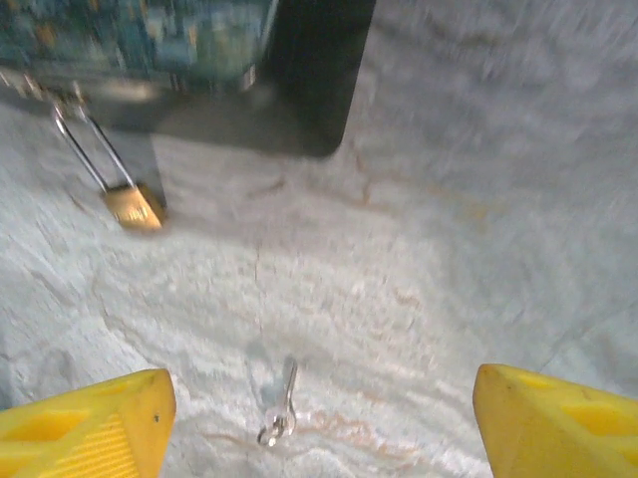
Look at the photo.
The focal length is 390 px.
[INFO] camera range to the padlock at <132, 207>: 20.9 cm
[INFO] estimated depth of the thin silvery key at <281, 413>: 19.0 cm
[INFO] camera depth of the spot at pixel <324, 349>: 18.6 cm
[INFO] extra camera distance the spot at pixel <104, 255> compared to the spot at pixel <518, 314>: 8.0 cm
[INFO] the spot at pixel <405, 422> camera depth: 17.0 cm
[INFO] range to the spot at pixel <465, 191>: 17.1 cm
[INFO] the spot at pixel <222, 228> distance from lens: 21.2 cm
[INFO] sensor-to-spot at pixel <121, 43> distance: 13.2 cm
